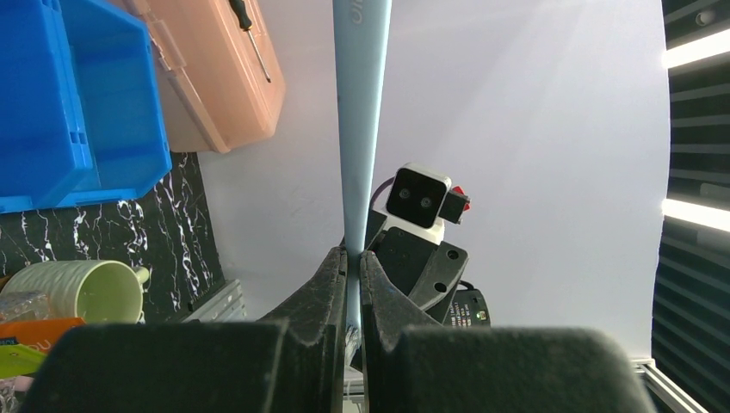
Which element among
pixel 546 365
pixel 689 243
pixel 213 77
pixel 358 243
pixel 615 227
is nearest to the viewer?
pixel 546 365

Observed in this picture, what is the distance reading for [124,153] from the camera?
0.525 m

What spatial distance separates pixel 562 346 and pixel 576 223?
0.856 meters

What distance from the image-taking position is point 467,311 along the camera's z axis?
1.041ft

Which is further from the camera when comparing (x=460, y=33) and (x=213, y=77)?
(x=460, y=33)

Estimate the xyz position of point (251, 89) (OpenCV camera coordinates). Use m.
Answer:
(-0.176, -0.199, 0.615)

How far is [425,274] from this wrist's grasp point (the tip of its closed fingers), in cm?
10.3

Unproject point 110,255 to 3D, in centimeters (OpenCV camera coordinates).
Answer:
(-36.3, 6.6, 54.1)

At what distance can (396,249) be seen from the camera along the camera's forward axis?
25.6 cm

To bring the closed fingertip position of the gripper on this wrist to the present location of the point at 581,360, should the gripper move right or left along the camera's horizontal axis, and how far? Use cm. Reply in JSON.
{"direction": "right", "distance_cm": 2.2}

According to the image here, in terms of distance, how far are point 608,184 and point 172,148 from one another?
858 millimetres

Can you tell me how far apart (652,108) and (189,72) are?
0.842 m

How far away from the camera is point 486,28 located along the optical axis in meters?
0.720

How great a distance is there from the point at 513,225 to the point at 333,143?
1.388ft

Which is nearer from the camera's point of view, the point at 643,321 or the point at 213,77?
the point at 213,77

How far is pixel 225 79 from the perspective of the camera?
594 mm

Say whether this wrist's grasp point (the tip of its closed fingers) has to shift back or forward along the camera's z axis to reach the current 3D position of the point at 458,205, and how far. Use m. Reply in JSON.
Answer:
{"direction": "forward", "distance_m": 0.135}

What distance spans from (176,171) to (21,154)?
35.6cm

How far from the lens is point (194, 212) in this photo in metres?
0.773

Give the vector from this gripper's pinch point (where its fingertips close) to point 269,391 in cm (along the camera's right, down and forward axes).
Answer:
(-0.6, -0.1, -11.6)

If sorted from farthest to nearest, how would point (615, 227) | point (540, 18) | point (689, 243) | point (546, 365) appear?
point (689, 243) → point (615, 227) → point (540, 18) → point (546, 365)

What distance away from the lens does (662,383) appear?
765mm

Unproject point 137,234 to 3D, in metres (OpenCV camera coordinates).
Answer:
(-0.360, 0.040, 0.602)

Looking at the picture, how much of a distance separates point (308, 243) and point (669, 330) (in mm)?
2732

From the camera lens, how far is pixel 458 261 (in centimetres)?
25.0

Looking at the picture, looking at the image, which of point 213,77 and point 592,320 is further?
point 592,320

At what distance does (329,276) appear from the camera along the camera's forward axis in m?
0.107
